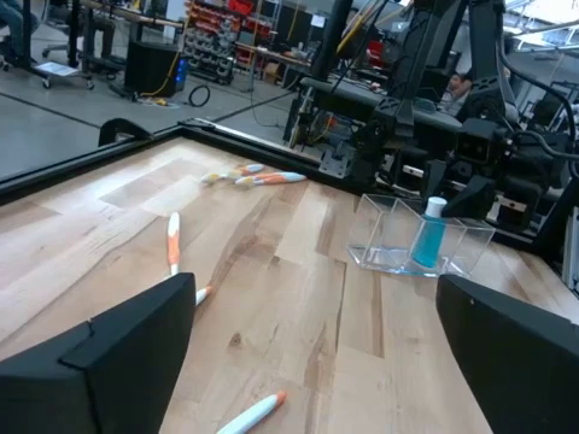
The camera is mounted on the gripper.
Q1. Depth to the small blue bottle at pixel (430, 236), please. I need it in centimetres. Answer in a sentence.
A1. The photo places the small blue bottle at pixel (430, 236) at a depth of 45.7 cm.

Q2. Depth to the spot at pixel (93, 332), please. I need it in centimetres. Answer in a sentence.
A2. The photo places the spot at pixel (93, 332) at a depth of 6.9 cm.

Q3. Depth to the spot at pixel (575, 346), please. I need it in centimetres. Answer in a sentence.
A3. The photo places the spot at pixel (575, 346) at a depth of 6.6 cm.

